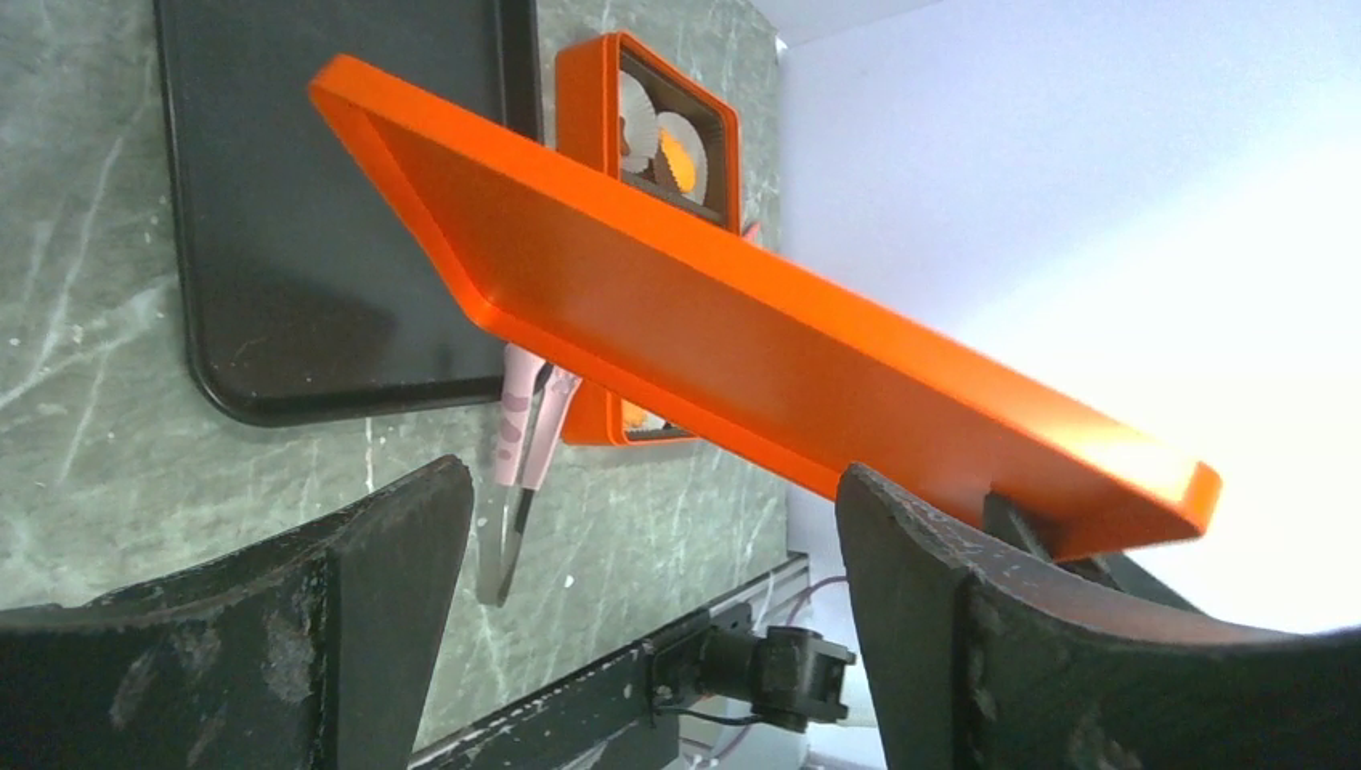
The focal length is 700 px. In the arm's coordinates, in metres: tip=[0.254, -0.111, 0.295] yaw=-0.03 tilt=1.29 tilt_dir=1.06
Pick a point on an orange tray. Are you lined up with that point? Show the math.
Orange tray: pixel (593, 273)
Spot straight below the gripper: (109, 470)
Error right in the picture: about 0.070 m
Error up in the picture: about 0.074 m
Picture right, in the arm's axes = (cos(yaw), sin(yaw)) = (cos(-0.03), sin(-0.03)) = (1.000, -0.030)
Picture up, in the arm's axes = (-sin(yaw), cos(yaw)) = (0.030, 1.000)
Move = error right * picture right + error up * picture up = 0.070 * (1.000, -0.030) + 0.074 * (0.030, 1.000) = (0.072, 0.072) m
New position = tip + move = (0.254, -0.111) + (0.072, 0.072) = (0.326, -0.039) m
Distance to move = sqrt(0.072^2 + 0.072^2) = 0.102 m
Lined up (within 0.02 m)? 0.102 >= 0.02, so no
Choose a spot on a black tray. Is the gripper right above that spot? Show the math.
Black tray: pixel (333, 336)
Spot straight below the gripper: (109, 470)
Error right in the picture: about 0.094 m
Error up in the picture: about 0.077 m
Picture right, in the arm's axes = (cos(yaw), sin(yaw)) = (cos(-0.03), sin(-0.03)) = (1.000, -0.030)
Picture up, in the arm's axes = (-sin(yaw), cos(yaw)) = (0.030, 1.000)
Move = error right * picture right + error up * picture up = 0.094 * (1.000, -0.030) + 0.077 * (0.030, 1.000) = (0.096, 0.074) m
New position = tip + move = (0.254, -0.111) + (0.096, 0.074) = (0.350, -0.037) m
Distance to move = sqrt(0.096^2 + 0.074^2) = 0.121 m
Lined up (within 0.02 m)? 0.121 >= 0.02, so no
